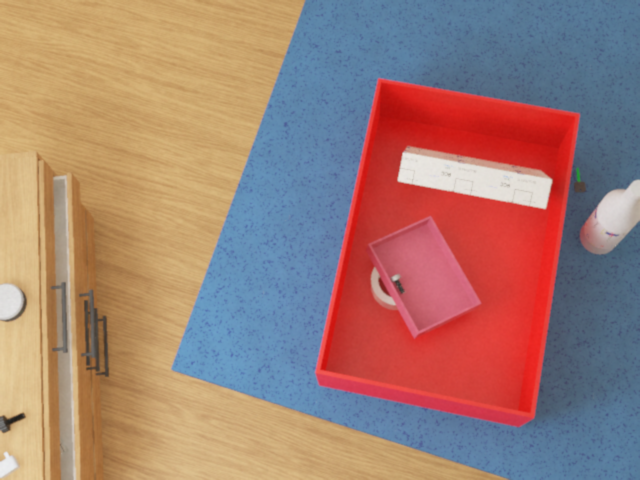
The distance from the camera to pixel x=540, y=142 is 205 centimeters.
The depth at the tray at x=423, y=276 is 194 centimeters.
Judging by eye, the box at x=475, y=177 is 183 centimeters from the camera.
